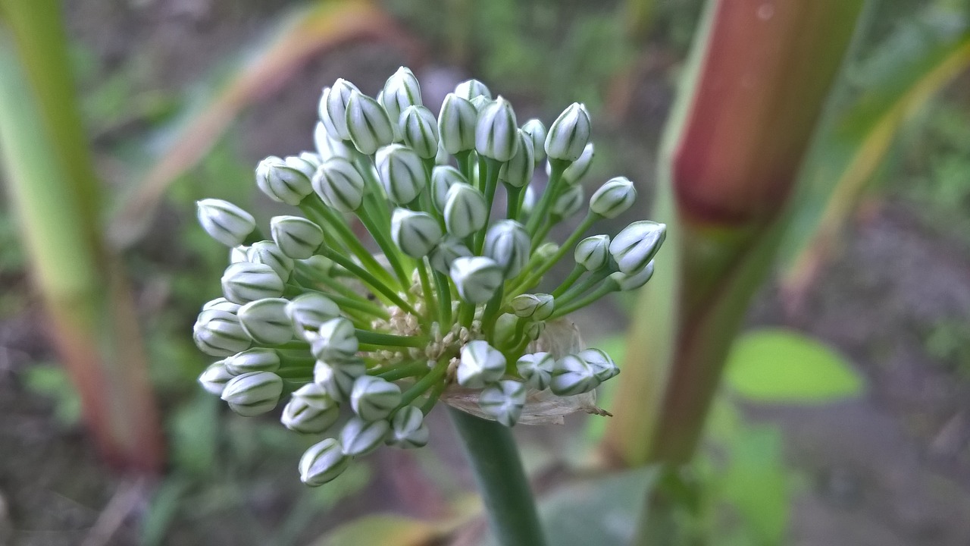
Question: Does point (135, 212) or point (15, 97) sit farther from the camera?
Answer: point (135, 212)

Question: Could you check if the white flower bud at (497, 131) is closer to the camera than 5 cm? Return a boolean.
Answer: false

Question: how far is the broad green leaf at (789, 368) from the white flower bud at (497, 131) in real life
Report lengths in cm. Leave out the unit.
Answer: 13.0

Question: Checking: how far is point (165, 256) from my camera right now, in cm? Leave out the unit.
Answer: 26.0

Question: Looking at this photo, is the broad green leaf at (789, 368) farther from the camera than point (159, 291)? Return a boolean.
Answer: false

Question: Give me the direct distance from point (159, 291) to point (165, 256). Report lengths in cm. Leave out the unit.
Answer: 2.4

